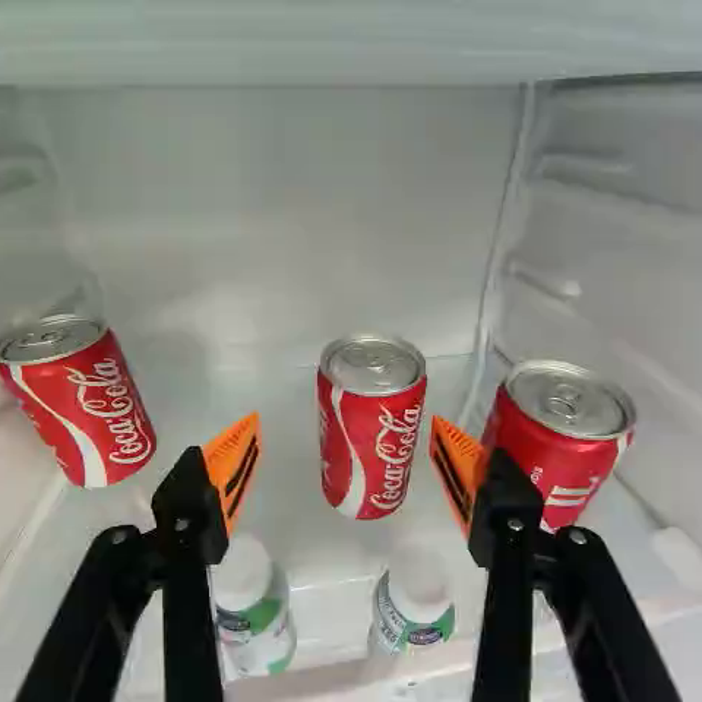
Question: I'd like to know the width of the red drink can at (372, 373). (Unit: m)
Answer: 0.052 meters.

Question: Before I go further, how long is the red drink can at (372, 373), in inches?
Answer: 4.4 inches.

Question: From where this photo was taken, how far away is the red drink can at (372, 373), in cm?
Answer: 17.9 centimeters.

